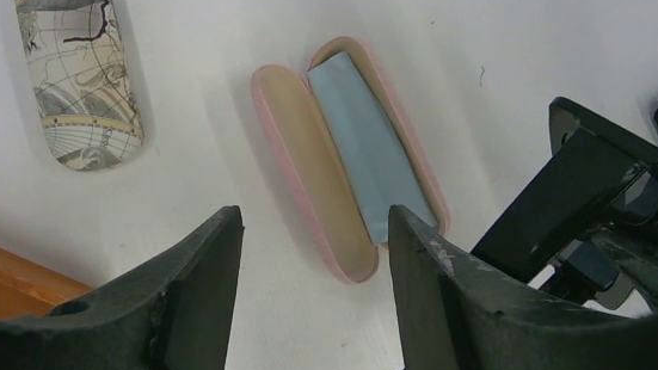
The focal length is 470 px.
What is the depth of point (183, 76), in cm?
34.7
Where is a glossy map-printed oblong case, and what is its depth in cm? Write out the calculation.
Pixel: (65, 7)
Edge pixels: (29, 71), (121, 49)
Size in pixels = sqrt((121 - 29)**2 + (71 - 49)**2) = 95 px
True size ~ 5.9 cm
Distance from the camera = focal length * true size / size in pixels = 470 * 5.9 / 95 = 29.2 cm
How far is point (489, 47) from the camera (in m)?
0.380
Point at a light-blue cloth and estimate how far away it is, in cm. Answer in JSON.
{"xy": [377, 165], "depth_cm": 32.8}
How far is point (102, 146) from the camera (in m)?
0.302
